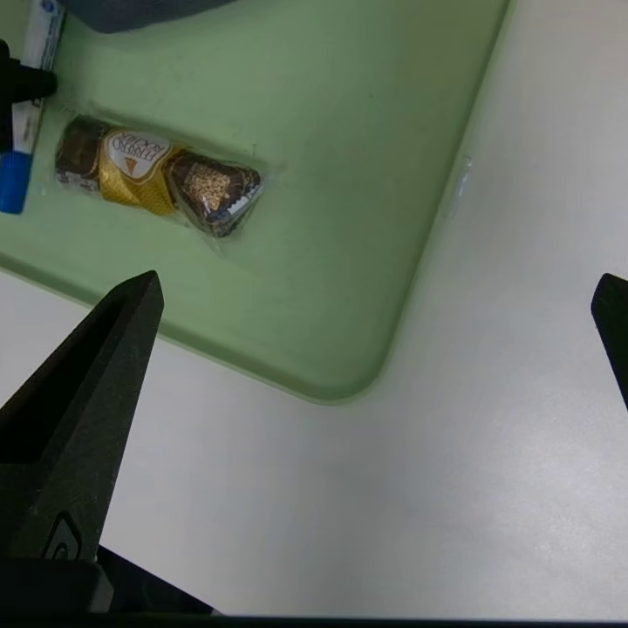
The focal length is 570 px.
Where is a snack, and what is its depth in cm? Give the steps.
Pixel: (118, 162)
Endpoints: (146, 209), (170, 139)
Apparent span = sqrt((170 - 146)^2 + (209 - 139)^2) = 74 px
Real span ≈ 3.9 cm
Depth = focal length * real span / apparent span = 570 * 3.9 / 74 = 30.0 cm
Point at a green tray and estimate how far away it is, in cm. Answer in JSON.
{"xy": [327, 85], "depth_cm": 29.5}
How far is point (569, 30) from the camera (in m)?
0.262
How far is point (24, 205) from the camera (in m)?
0.351
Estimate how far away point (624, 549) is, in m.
0.265
